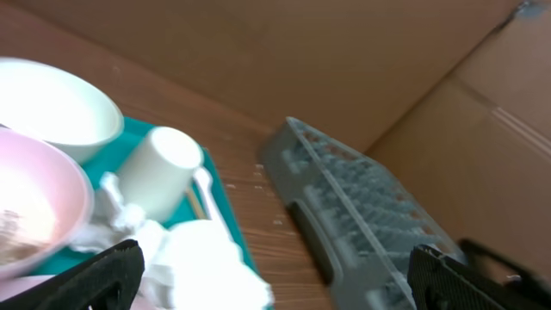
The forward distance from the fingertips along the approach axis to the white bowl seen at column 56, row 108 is 21.8 cm.
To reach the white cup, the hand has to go left.
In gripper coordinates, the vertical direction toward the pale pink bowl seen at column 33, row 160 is down.
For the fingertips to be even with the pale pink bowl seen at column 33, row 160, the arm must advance 12.0 cm.
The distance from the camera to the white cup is 25.5 cm.
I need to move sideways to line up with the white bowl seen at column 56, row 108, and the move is 23.6 cm to the left.
